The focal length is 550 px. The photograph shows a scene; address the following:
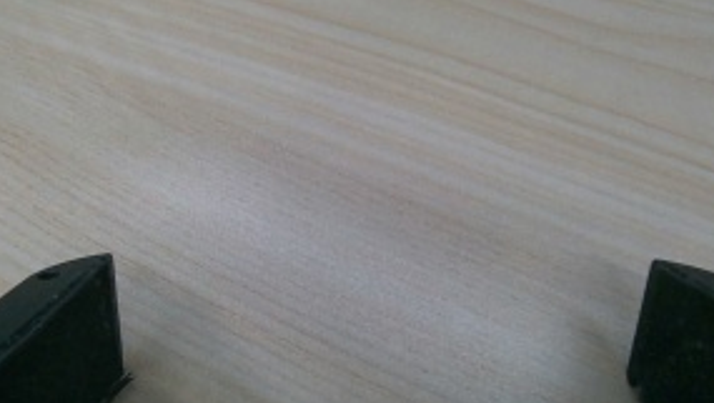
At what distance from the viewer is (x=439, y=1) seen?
14.7 cm

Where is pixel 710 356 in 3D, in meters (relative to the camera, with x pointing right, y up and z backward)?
(0.045, -0.020, -0.071)

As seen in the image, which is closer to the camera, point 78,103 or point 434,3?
point 78,103

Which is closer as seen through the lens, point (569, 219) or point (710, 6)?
point (569, 219)

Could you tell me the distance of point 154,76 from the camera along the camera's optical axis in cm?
13.0

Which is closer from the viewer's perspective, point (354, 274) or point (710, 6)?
point (354, 274)

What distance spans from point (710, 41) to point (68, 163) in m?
0.157

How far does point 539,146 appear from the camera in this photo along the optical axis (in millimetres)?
125

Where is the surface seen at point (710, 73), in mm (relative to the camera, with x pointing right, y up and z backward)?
(85, 30, -138)

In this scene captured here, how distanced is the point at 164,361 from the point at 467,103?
0.285ft

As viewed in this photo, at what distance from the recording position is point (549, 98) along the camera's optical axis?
13.2 cm

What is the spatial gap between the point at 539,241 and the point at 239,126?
7.0cm

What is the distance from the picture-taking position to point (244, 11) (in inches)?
5.59

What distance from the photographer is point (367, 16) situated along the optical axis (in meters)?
0.143

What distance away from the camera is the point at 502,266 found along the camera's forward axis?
0.362ft

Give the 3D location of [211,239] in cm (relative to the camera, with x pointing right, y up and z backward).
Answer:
(-3.0, -0.8, -11.0)

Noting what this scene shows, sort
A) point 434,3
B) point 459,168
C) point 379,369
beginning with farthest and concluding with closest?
point 434,3 > point 459,168 > point 379,369

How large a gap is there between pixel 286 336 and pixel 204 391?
0.059 feet

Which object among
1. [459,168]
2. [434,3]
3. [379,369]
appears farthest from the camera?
[434,3]

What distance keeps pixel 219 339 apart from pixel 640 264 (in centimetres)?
8.4

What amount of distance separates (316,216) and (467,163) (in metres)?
0.035

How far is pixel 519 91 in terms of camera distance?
13.3 cm

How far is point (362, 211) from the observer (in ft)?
0.376
